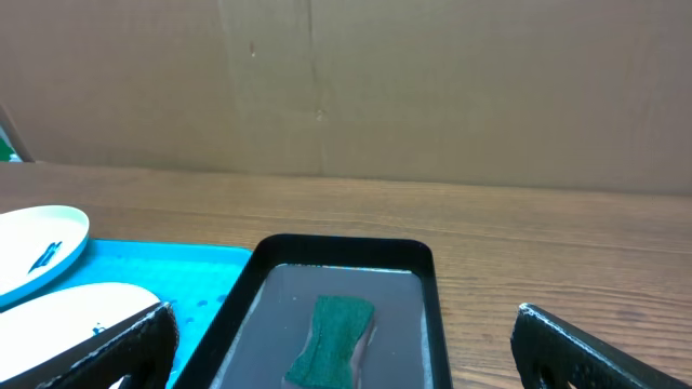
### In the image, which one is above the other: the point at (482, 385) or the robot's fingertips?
the robot's fingertips

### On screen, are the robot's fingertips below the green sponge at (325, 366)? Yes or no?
no

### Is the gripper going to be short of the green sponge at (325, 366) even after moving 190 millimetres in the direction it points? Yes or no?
no

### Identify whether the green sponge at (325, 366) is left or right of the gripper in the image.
left

